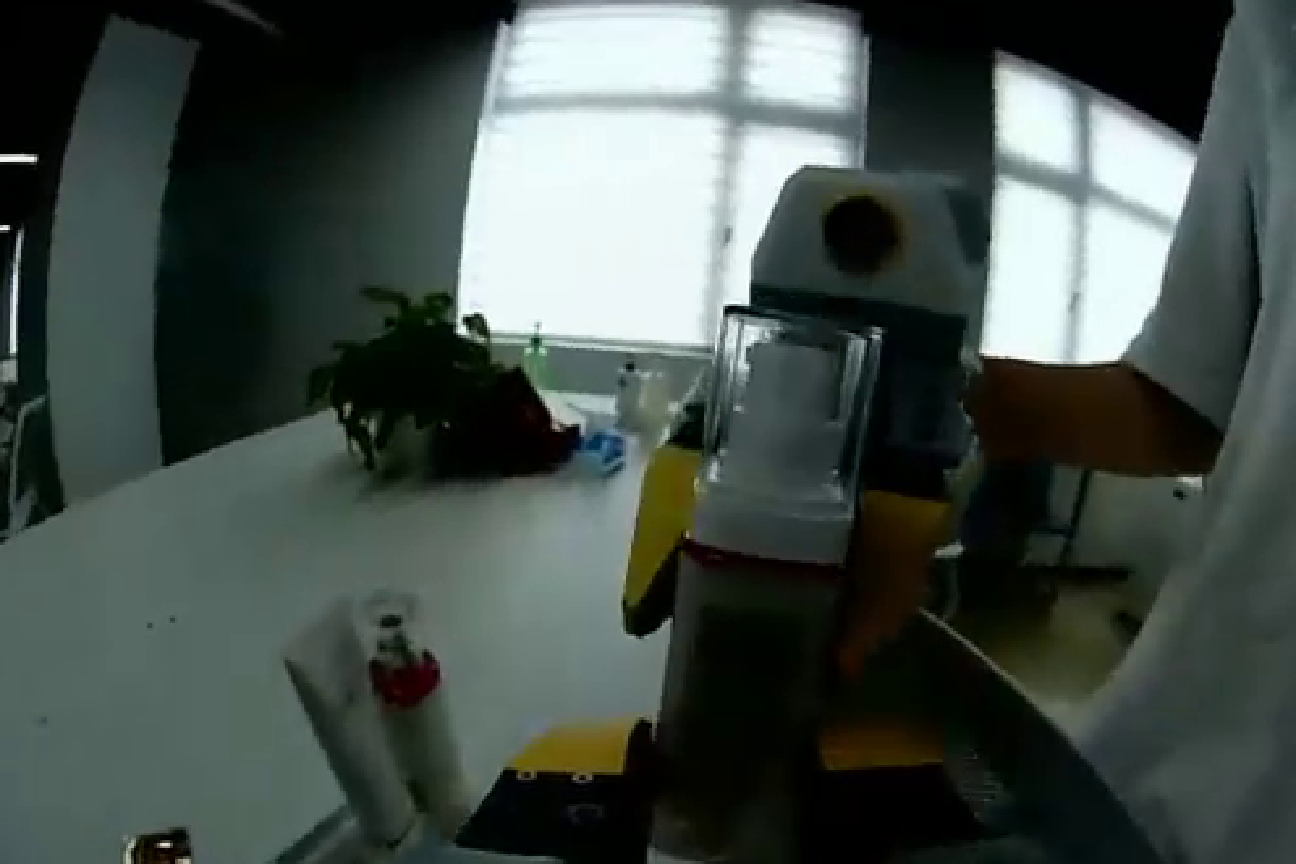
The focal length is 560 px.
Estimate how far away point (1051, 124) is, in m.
1.993
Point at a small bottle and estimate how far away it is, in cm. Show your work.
Location: (763, 551)
Edge pixels: (679, 578), (837, 602)
Size in the image = √((837 - 679)² + (602 - 578)²) = 160 px
True size ≈ 2.7 cm
Distance from the camera = focal length · true size / size in the image = 560 · 2.7 / 160 = 9.4 cm
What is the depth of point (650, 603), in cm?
10.9
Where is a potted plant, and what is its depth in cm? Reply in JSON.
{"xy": [396, 386], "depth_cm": 86.6}
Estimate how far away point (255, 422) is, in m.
2.359
